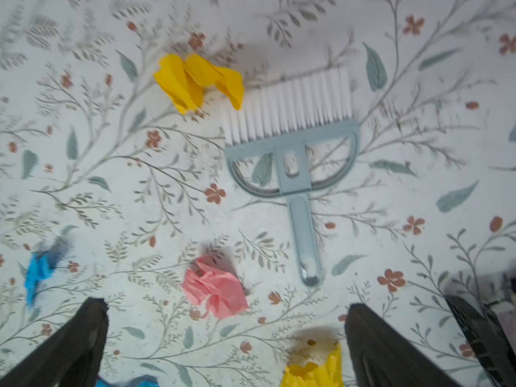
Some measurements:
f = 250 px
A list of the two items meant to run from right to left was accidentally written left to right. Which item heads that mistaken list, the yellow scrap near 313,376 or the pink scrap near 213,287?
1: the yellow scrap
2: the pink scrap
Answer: 2: the pink scrap
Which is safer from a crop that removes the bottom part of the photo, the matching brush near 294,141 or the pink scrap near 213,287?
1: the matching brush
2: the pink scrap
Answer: 1: the matching brush
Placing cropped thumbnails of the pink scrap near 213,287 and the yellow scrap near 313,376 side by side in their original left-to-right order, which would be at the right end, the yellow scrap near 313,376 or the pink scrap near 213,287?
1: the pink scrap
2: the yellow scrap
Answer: 2: the yellow scrap
